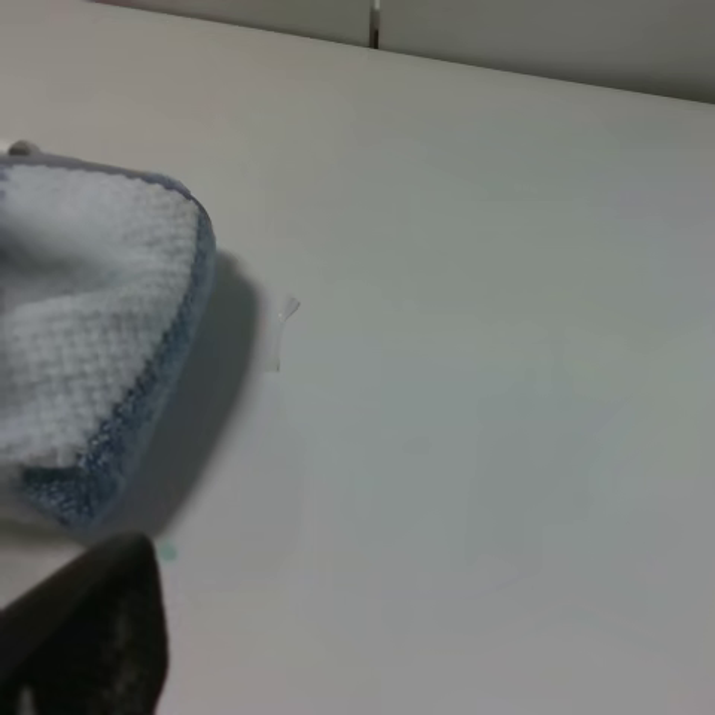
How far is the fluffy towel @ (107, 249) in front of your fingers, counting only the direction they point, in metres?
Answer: approximately 0.301 metres
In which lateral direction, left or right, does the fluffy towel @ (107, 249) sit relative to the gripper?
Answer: left
